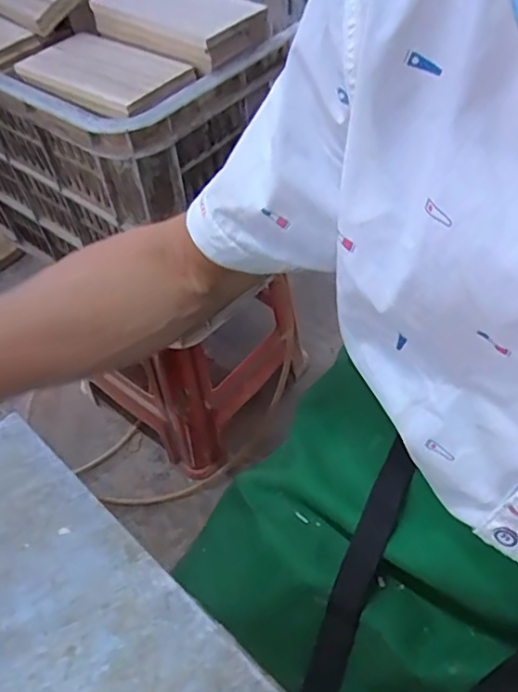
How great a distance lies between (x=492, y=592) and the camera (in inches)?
14.36

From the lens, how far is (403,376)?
1.028 feet

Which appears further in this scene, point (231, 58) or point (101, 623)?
point (231, 58)

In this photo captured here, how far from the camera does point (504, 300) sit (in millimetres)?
227

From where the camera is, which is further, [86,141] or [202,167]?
[202,167]

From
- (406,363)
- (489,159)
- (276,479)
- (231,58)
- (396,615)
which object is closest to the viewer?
(489,159)

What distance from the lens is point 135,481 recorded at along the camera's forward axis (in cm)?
111.0

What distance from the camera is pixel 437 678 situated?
37.1 centimetres

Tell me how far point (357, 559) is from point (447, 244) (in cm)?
25.2

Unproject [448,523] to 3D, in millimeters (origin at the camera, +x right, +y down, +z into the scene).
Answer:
(128, 120, 380)

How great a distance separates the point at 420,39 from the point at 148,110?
1.011 ft

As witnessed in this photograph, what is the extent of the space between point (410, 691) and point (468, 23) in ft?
1.299

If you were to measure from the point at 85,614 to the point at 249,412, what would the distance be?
76.2 cm

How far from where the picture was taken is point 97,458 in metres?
1.150

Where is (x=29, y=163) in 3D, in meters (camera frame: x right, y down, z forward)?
(-0.261, -0.207, 0.638)

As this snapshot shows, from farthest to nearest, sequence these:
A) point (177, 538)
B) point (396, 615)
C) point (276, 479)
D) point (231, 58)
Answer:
1. point (177, 538)
2. point (231, 58)
3. point (276, 479)
4. point (396, 615)

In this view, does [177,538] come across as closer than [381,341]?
No

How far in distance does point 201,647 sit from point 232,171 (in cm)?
28.3

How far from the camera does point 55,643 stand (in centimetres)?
34.4

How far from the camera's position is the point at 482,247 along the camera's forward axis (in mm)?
224

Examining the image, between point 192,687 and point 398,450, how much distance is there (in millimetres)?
201

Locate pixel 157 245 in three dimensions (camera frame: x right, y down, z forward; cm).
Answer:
(-6.6, -6.5, 36.4)

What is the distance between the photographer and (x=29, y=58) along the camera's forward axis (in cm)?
53.1
